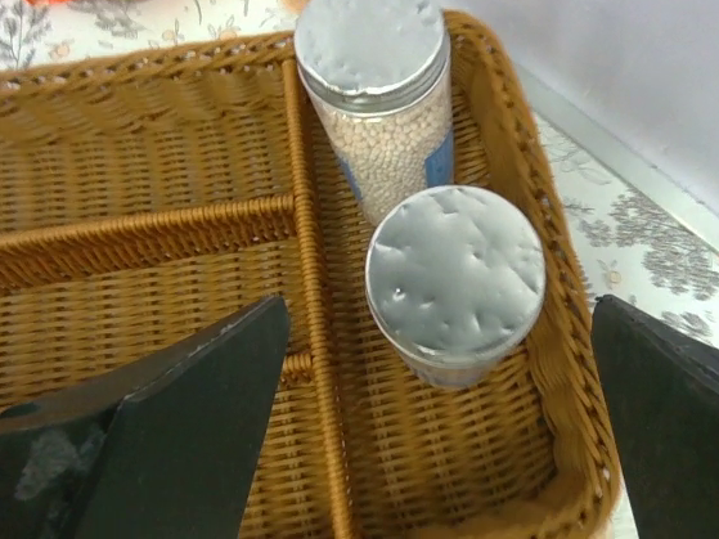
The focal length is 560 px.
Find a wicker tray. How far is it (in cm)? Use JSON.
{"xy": [122, 198], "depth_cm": 34.4}
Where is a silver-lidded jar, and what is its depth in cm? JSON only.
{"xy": [372, 40], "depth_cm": 20.5}
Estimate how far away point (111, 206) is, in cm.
34.1
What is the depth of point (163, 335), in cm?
31.6
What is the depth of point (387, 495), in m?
0.290
